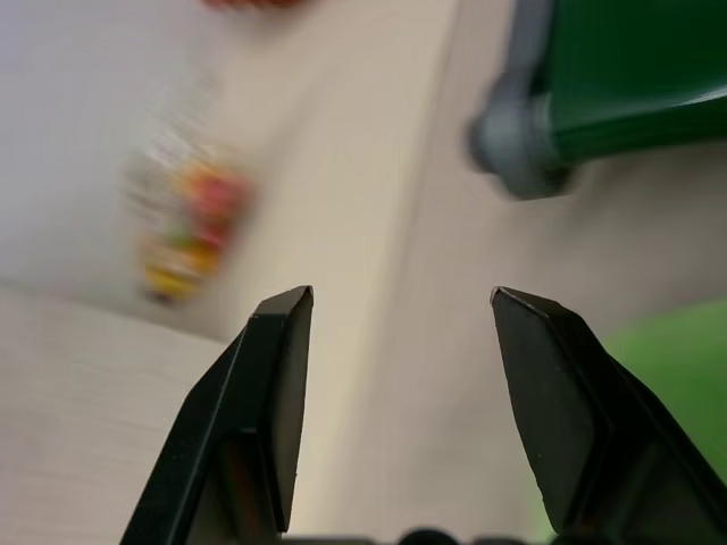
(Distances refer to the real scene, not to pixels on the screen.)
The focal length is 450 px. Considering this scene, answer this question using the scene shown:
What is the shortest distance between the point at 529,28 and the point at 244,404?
0.450 ft

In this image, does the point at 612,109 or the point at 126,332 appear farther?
the point at 126,332

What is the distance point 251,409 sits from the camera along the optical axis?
0.062 m

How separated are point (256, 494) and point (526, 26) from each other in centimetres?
14.6

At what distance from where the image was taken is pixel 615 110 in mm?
113

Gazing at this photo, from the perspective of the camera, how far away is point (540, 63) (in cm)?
13.1

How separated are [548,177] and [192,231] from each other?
30.4cm

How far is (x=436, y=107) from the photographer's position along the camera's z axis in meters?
0.239

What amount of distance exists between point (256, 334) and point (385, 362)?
0.122 meters

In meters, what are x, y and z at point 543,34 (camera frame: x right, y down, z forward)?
(0.054, -0.073, 0.134)

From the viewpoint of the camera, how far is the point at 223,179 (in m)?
0.360

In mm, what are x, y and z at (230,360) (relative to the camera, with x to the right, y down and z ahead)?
(-21, 14, 71)

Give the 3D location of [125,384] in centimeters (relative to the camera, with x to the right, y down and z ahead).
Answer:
(-15.5, 7.2, 28.7)

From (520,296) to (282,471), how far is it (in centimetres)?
5.7

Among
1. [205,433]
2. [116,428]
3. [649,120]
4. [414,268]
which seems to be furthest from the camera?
[116,428]

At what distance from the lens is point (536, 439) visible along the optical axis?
80mm

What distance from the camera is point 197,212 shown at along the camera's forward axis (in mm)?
367

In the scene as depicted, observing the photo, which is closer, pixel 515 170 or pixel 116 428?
pixel 515 170

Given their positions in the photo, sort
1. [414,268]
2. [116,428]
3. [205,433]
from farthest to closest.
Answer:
[116,428] > [414,268] > [205,433]

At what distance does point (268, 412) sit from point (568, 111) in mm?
110

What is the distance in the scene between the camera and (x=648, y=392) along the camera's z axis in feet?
0.216

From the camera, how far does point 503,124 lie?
0.127 meters

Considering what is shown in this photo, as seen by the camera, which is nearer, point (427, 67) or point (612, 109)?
point (612, 109)
